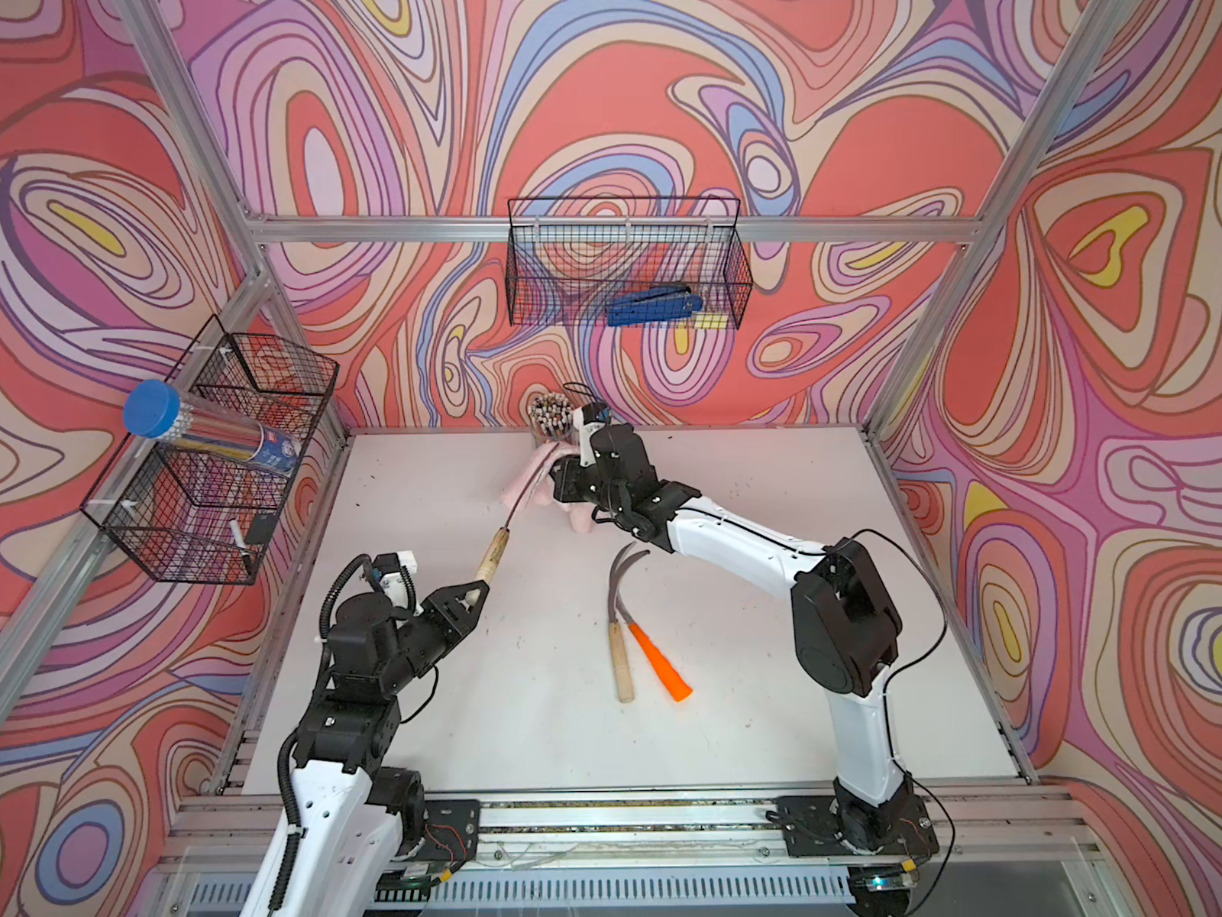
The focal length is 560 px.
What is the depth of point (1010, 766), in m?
0.81
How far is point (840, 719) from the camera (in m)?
0.60
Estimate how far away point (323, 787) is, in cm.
50.3
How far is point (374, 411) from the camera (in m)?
1.23
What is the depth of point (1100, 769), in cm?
72.5
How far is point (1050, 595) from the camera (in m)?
0.79
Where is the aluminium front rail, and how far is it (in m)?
(1057, 821), 0.768 m
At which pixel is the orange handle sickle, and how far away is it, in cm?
(664, 665), 88.6 cm
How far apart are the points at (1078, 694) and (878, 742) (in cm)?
38.7
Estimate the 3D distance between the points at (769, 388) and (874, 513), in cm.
32.6
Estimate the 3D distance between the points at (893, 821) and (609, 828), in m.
0.35
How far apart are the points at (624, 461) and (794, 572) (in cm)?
24.1
